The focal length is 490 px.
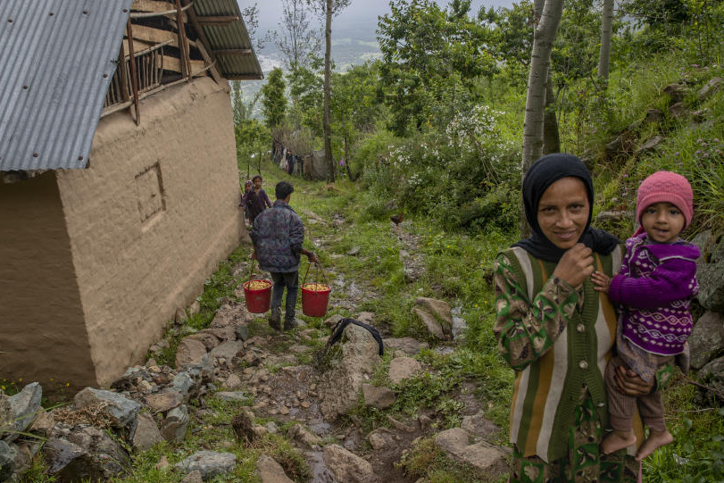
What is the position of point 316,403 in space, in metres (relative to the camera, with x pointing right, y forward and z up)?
(-0.46, 4.95, -1.61)

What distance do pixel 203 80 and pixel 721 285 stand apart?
7.49 m

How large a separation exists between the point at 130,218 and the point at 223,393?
2151 mm

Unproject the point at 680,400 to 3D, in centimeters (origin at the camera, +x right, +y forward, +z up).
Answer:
(218, 351, -109)

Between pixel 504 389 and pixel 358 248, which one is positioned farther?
pixel 358 248

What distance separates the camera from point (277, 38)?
97.6 feet

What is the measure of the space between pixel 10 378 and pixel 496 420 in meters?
4.47

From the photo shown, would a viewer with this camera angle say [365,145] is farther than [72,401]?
Yes

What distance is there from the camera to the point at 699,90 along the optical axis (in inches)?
228

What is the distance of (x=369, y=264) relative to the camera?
28.1 feet

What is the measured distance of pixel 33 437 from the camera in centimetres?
331

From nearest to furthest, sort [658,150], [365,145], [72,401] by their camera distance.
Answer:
[72,401]
[658,150]
[365,145]

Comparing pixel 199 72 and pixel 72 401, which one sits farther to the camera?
pixel 199 72

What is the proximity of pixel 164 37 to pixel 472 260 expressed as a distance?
5511 millimetres

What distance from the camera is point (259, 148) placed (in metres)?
18.7

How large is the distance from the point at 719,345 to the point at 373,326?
361 cm

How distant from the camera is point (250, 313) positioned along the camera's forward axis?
699 cm

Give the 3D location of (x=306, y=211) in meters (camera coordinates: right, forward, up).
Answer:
(-1.46, 12.85, 0.80)

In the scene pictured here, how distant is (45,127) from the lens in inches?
154

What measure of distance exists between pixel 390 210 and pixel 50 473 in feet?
30.1

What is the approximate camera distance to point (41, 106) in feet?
13.2

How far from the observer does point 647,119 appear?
6.23 m

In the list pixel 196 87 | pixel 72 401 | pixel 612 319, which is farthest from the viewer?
pixel 196 87
